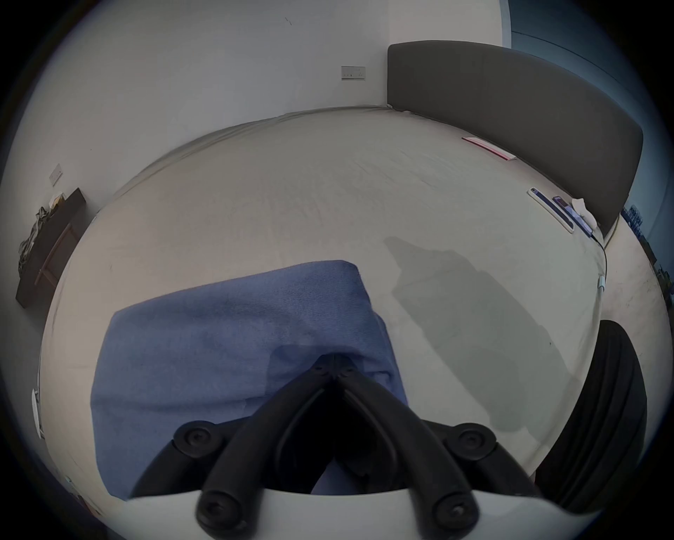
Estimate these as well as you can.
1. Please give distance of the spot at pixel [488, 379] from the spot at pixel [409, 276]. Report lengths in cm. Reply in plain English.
About 11.9 centimeters apart.
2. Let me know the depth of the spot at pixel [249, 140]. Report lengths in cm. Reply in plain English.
Somewhere near 57.4 centimeters.
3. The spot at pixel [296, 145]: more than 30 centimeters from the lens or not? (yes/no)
Yes
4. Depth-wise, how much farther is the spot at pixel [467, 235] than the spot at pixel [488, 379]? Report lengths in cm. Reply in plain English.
Just about 10.1 centimeters.
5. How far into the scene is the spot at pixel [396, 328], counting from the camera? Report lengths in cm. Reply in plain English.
Approximately 15.1 centimeters.
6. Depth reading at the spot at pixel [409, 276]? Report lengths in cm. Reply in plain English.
18.2 centimeters or so.
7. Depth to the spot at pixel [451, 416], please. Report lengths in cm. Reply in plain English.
The spot at pixel [451, 416] sits about 10.3 centimeters away.
